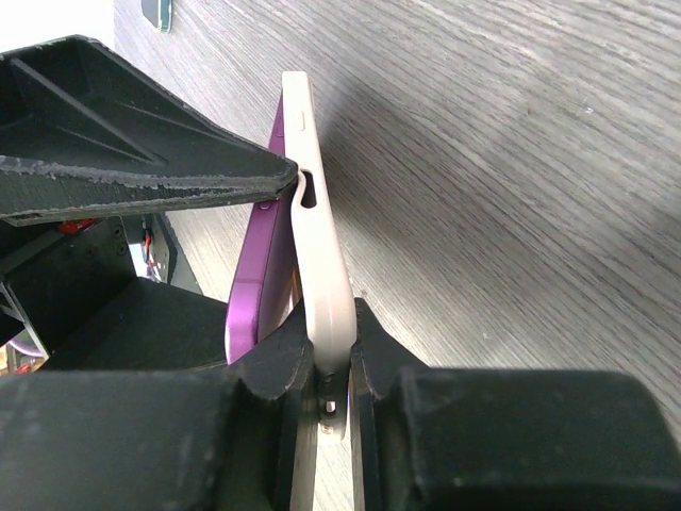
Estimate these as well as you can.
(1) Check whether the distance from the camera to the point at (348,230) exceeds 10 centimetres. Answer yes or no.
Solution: Yes.
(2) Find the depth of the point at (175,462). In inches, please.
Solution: About 1.2 inches.
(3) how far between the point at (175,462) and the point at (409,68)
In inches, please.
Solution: Just about 6.5 inches.
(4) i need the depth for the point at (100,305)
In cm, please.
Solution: 17.7 centimetres or so.
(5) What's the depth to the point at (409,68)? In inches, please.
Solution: Around 6.5 inches.
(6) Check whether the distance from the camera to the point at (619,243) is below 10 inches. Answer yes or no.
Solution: Yes.
